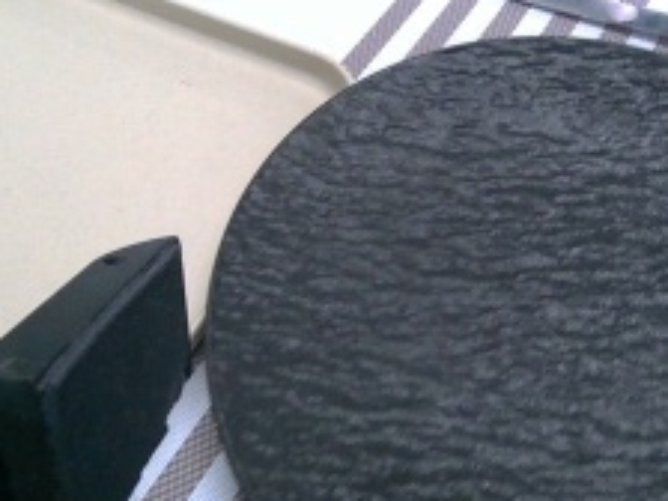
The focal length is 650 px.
The surface at (290, 70) sits 269 millimetres from the camera.
Of the surface at (618, 183) and the surface at (76, 67), the one sitting further away is the surface at (76, 67).
Measured from the camera, the surface at (663, 260) is 191 millimetres away.
